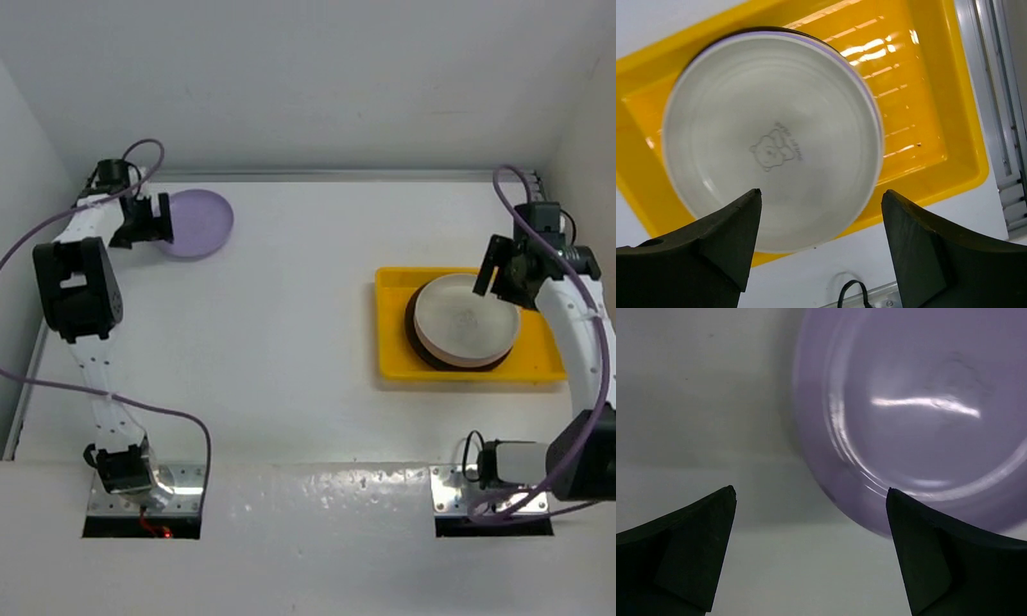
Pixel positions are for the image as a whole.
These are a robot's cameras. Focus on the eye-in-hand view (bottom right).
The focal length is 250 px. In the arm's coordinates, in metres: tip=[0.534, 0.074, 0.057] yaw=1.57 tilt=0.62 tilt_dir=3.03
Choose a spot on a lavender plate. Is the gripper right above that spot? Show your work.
Lavender plate: pixel (924, 404)
Where the gripper would land: (810, 478)
Offset right in the picture ≈ 0.075 m
Offset up in the picture ≈ 0.050 m
Picture right, in the arm's axes = (cos(yaw), sin(yaw)) = (cos(1.57), sin(1.57)) = (0.001, 1.000)
Picture up, in the arm's axes = (-sin(yaw), cos(yaw)) = (-1.000, 0.001)
Move = offset right · picture right + offset up · picture up = 0.075 · (0.001, 1.000) + 0.050 · (-1.000, 0.001) = (-0.050, 0.075) m
New position = tip + move = (0.534, 0.074) + (-0.050, 0.075) = (0.484, 0.149) m
Length of the move = √((-0.050)² + 0.075²) = 0.090 m
Lined up (within 0.02 m)? 0.090 ≥ 0.02, so no
